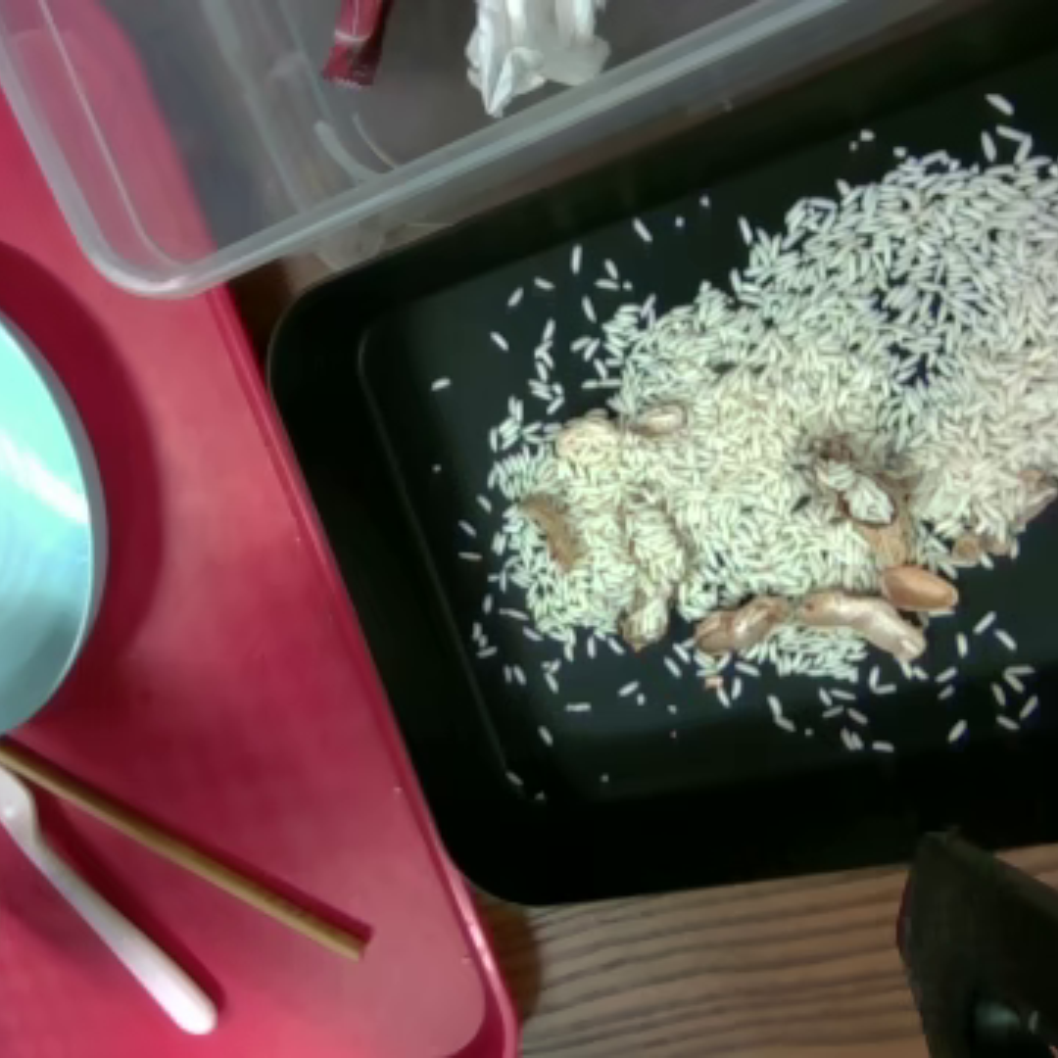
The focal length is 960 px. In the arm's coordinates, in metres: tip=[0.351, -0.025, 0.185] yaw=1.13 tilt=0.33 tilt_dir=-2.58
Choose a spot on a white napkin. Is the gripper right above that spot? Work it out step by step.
White napkin: pixel (533, 45)
Spot straight below the gripper: (634, 491)
Offset right in the picture ≈ -0.027 m
Offset up in the picture ≈ 0.112 m
Picture right, in the arm's axes = (cos(yaw), sin(yaw)) = (cos(1.13), sin(1.13)) = (0.427, 0.904)
Picture up, in the arm's axes = (-sin(yaw), cos(yaw)) = (-0.904, 0.427)
Move = offset right × picture right + offset up × picture up = -0.027 × (0.427, 0.904) + 0.112 × (-0.904, 0.427) = (-0.113, 0.023) m
Goal = tip + move = (0.351, -0.025) + (-0.113, 0.023) = (0.238, -0.002) m
Length of the move = √((-0.113)² + 0.023²) = 0.115 m
Lined up (within 0.02 m)? 0.115 ≥ 0.02, so no
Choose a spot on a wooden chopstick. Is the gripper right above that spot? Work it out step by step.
Wooden chopstick: pixel (4, 753)
Spot straight below the gripper: (634, 491)
Offset right in the picture ≈ -0.236 m
Offset up in the picture ≈ -0.121 m
Picture right, in the arm's axes = (cos(yaw), sin(yaw)) = (cos(1.13), sin(1.13)) = (0.427, 0.904)
Picture up, in the arm's axes = (-sin(yaw), cos(yaw)) = (-0.904, 0.427)
Move = offset right × picture right + offset up × picture up = -0.236 × (0.427, 0.904) + (-0.121) × (-0.904, 0.427) = (0.009, -0.265) m
Goal = tip + move = (0.351, -0.025) + (0.009, -0.265) = (0.360, -0.290) m
Length of the move = √(0.009² + (-0.265)²) = 0.265 m
Lined up (within 0.02 m)? 0.265 ≥ 0.02, so no
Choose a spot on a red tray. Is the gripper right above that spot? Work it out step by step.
Red tray: pixel (221, 721)
Spot straight below the gripper: (634, 491)
Offset right in the picture ≈ -0.141 m
Offset up in the picture ≈ -0.095 m
Picture right, in the arm's axes = (cos(yaw), sin(yaw)) = (cos(1.13), sin(1.13)) = (0.427, 0.904)
Picture up, in the arm's axes = (-sin(yaw), cos(yaw)) = (-0.904, 0.427)
Move = offset right × picture right + offset up × picture up = -0.141 × (0.427, 0.904) + (-0.095) × (-0.904, 0.427) = (0.026, -0.168) m
Goal = tip + move = (0.351, -0.025) + (0.026, -0.168) = (0.377, -0.193) m
Length of the move = √(0.026² + (-0.168)²) = 0.170 m
Lined up (within 0.02 m)? 0.170 ≥ 0.02, so no
